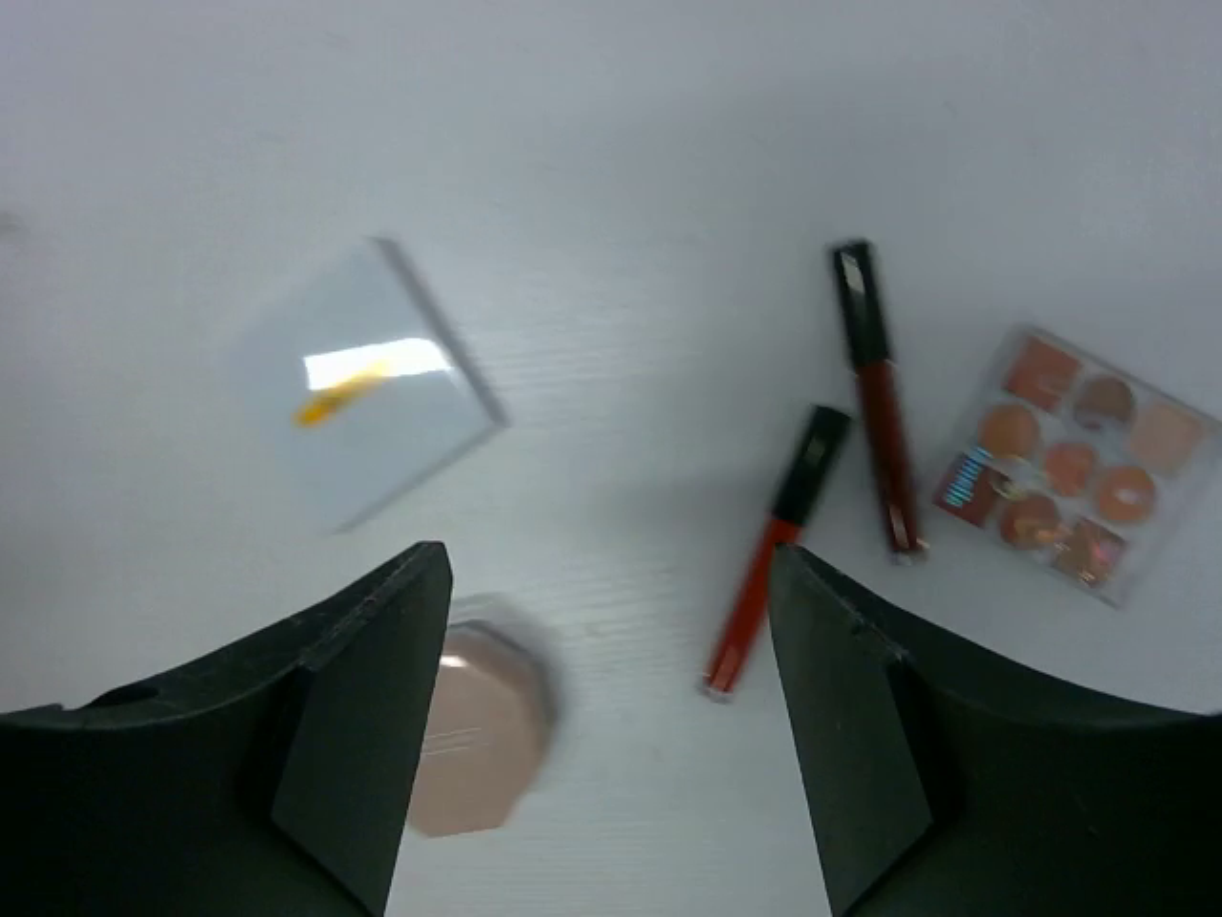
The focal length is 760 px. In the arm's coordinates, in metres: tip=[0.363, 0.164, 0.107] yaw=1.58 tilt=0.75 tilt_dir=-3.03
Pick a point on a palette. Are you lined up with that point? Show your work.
Palette: pixel (1074, 465)
Going straight down, the gripper lands at: (642, 483)
Offset right in the picture ~ 0.135 m
Offset up in the picture ~ 0.007 m
Picture right, in the arm's axes = (cos(yaw), sin(yaw)) = (cos(1.58), sin(1.58)) = (-0.009, 1.000)
Picture up, in the arm's axes = (-sin(yaw), cos(yaw)) = (-1.000, -0.009)
Move = offset right * picture right + offset up * picture up = 0.135 * (-0.009, 1.000) + 0.007 * (-1.000, -0.009) = (-0.008, 0.135) m
Goal = tip + move = (0.363, 0.164) + (-0.008, 0.135) = (0.355, 0.299) m
Distance to move = sqrt((-0.008)**2 + 0.135**2) = 0.135 m
Lined up (within 0.02 m)? 0.135 >= 0.02, so no
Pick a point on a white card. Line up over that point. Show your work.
White card: pixel (363, 405)
Going straight down, the gripper lands at: (642, 483)
Offset right in the picture ~ -0.093 m
Offset up in the picture ~ 0.028 m
Picture right, in the arm's axes = (cos(yaw), sin(yaw)) = (cos(1.58), sin(1.58)) = (-0.009, 1.000)
Picture up, in the arm's axes = (-sin(yaw), cos(yaw)) = (-1.000, -0.009)
Move = offset right * picture right + offset up * picture up = -0.093 * (-0.009, 1.000) + 0.028 * (-1.000, -0.009) = (-0.027, -0.093) m
Goal = tip + move = (0.363, 0.164) + (-0.027, -0.093) = (0.336, 0.071) m
Distance to move = sqrt((-0.027)**2 + (-0.093)**2) = 0.097 m
Lined up before moving (within 0.02 m)? 0.097 >= 0.02, so no
